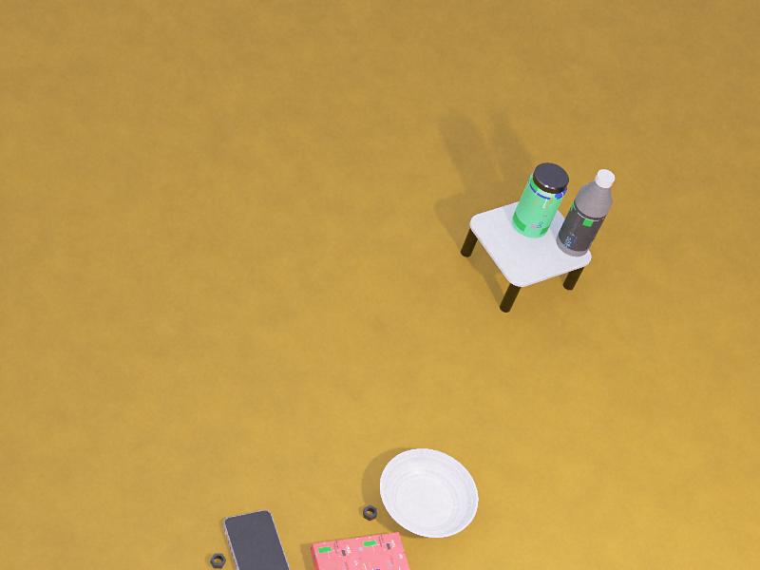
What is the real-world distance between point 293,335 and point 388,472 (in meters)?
0.299

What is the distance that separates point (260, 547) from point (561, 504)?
1.608 feet

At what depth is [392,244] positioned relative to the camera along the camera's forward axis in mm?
2439

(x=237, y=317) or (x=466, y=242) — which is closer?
(x=237, y=317)

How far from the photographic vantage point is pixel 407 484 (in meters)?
2.131

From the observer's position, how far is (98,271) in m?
2.263

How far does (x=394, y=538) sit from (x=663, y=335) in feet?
2.243

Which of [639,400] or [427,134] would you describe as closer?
[639,400]

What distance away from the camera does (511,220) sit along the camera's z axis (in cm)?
241.9

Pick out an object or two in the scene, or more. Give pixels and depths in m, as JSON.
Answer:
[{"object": "jar", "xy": [541, 199], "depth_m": 2.324}]

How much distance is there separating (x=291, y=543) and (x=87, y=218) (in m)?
0.677

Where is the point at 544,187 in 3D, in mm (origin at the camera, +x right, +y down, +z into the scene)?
(274, -162, 2305)

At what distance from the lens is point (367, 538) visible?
203.7 cm

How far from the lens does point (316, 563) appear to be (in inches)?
78.67

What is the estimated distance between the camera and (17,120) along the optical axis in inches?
95.66

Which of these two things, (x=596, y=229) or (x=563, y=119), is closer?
(x=596, y=229)

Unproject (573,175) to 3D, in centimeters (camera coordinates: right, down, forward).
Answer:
(37.0, -21.0, 265.0)

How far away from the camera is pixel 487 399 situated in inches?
89.46
